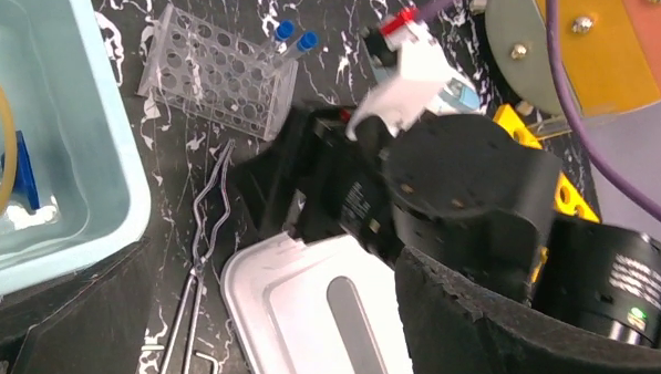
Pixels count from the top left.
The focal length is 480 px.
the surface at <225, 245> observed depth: 42.9 centimetres
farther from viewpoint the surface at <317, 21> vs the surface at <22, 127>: the surface at <317, 21>
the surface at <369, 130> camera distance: 30.2 centimetres
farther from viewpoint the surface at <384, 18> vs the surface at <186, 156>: the surface at <384, 18>
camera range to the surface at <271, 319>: 43.2 centimetres
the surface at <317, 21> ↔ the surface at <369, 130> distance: 27.1 centimetres
